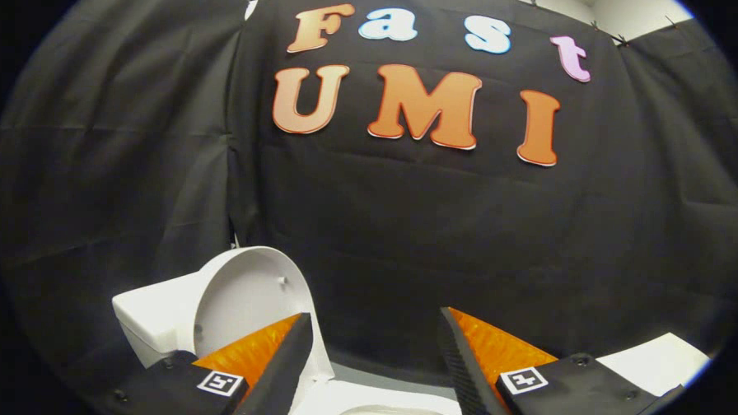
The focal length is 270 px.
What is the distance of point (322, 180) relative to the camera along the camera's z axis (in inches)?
46.31

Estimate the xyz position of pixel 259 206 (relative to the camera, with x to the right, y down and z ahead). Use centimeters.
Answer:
(-58.0, -0.5, 132.9)

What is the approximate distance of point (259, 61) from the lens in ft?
3.928

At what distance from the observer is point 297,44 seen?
1126 millimetres

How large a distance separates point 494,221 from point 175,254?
4.875ft

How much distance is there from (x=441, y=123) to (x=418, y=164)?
0.219 meters

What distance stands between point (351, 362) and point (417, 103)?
1.545 m

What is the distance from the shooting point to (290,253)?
1279 mm

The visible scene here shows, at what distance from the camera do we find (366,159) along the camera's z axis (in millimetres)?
1103

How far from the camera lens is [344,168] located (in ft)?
3.726

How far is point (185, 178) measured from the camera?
3.545 ft

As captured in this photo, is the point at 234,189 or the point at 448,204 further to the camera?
the point at 234,189

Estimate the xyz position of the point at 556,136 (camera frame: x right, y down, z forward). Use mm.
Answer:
(782, -339, 866)

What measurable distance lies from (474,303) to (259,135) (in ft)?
4.590

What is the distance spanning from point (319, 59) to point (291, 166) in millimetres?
640

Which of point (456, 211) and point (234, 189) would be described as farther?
point (234, 189)

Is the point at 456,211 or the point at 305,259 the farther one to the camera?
the point at 305,259

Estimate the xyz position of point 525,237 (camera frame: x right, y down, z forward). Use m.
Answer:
(0.641, 0.145, 0.946)

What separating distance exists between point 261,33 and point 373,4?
2.266 ft

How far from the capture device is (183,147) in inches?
41.36

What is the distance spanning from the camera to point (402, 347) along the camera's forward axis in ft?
3.756
